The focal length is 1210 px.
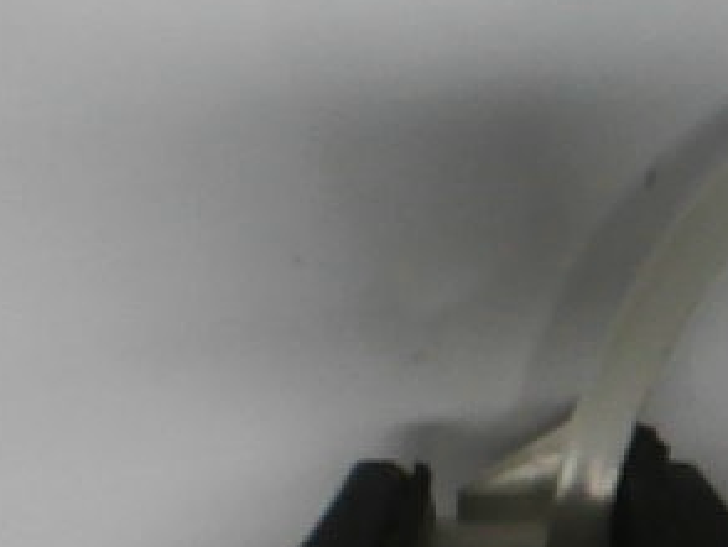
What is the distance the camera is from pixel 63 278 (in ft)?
0.456

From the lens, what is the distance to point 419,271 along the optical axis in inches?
5.44

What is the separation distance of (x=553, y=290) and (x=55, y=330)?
0.181ft

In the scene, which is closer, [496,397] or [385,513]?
[385,513]

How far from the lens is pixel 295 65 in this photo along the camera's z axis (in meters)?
0.138

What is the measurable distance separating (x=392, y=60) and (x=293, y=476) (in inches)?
1.90

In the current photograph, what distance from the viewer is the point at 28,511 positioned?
0.458 feet

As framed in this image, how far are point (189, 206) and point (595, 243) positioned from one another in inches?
1.80

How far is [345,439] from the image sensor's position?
0.454 ft

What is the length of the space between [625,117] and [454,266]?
0.026m

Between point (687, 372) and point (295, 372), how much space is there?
45 mm

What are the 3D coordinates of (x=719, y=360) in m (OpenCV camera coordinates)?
(0.041, 0.010, 0.137)

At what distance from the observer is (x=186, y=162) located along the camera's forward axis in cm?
13.9

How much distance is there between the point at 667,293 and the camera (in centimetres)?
12.0

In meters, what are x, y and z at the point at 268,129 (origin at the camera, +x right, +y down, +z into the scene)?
(-0.011, -0.016, 0.138)

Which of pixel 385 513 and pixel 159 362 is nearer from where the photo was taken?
pixel 385 513

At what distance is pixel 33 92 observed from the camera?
13.9 cm

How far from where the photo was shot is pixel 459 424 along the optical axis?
13.8cm

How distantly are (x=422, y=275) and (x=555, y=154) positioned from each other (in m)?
0.021

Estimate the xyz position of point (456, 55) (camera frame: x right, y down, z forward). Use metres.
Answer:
(0.011, -0.025, 0.138)
